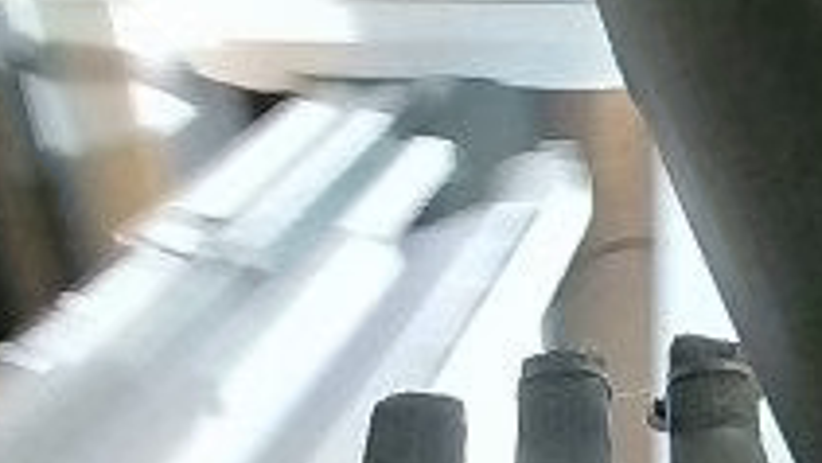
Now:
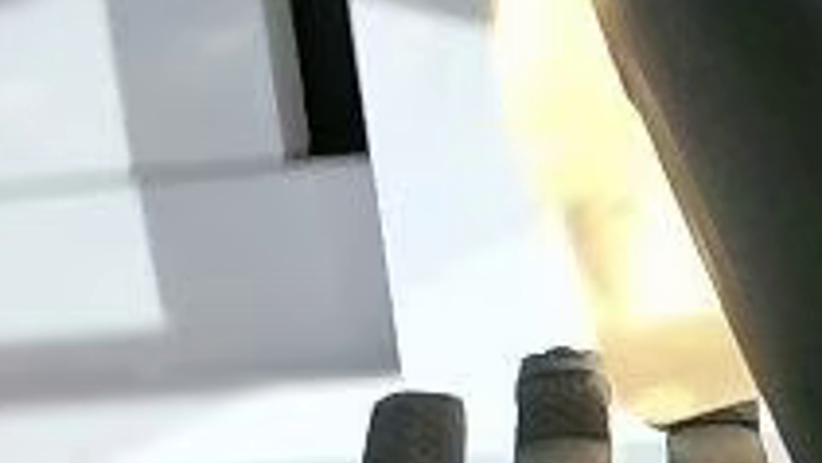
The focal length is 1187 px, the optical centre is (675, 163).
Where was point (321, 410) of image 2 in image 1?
out of view
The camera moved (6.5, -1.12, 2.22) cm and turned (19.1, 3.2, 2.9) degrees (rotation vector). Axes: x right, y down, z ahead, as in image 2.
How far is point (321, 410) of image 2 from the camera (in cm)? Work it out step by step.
Same point in image 1: out of view, so can't triangulate
Estimated depth ≈ 30.7 cm
